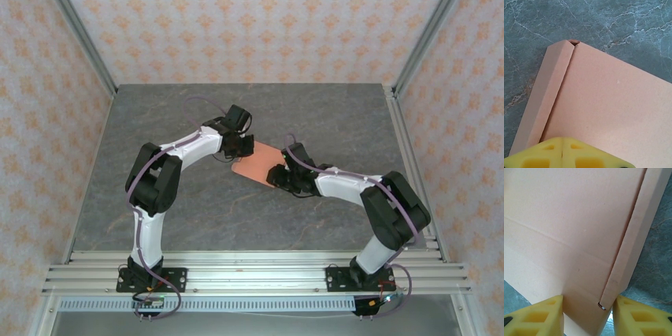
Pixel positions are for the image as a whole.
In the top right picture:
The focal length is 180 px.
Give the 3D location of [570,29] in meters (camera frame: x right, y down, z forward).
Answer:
(-0.013, -0.040, 0.132)

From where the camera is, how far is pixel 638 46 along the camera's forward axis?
162 millimetres

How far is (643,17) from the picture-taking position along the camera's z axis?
0.161 meters

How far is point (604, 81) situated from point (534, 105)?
4.1 cm

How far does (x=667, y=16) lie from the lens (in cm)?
17.3

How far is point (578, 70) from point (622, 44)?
0.075 m

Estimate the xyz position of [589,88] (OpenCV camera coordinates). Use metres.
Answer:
(0.001, 0.002, 0.096)

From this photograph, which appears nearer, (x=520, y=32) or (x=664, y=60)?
(x=520, y=32)

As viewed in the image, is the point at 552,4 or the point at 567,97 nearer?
the point at 567,97

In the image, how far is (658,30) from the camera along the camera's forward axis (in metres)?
0.170

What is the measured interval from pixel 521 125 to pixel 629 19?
4.62 inches

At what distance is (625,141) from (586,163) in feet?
0.145

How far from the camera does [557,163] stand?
0.066 m

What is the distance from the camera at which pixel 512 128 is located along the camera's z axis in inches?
4.77

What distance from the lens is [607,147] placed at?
0.351 ft

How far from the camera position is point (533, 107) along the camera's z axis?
10.2 centimetres

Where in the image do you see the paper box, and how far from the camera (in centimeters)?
(622, 115), 10.7 centimeters

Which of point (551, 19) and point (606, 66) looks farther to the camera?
point (551, 19)
